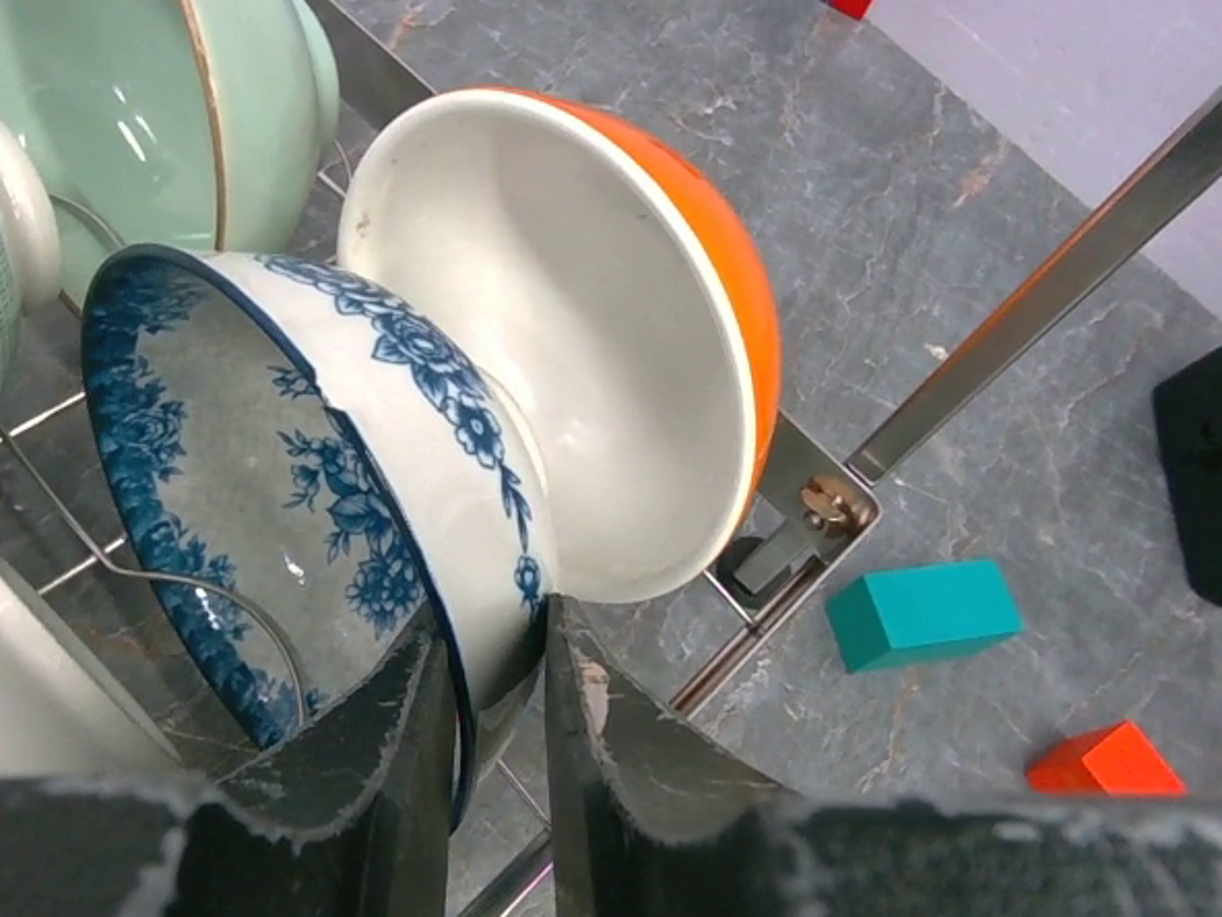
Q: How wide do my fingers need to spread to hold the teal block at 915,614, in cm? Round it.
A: ~3 cm.
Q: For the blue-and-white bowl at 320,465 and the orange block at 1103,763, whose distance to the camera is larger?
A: The orange block.
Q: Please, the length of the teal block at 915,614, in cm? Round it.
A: ~6 cm.
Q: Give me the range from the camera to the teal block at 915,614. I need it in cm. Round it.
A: ~27 cm.
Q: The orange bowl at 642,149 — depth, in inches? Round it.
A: ~7 in.
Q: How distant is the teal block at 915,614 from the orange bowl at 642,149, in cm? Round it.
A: ~18 cm.
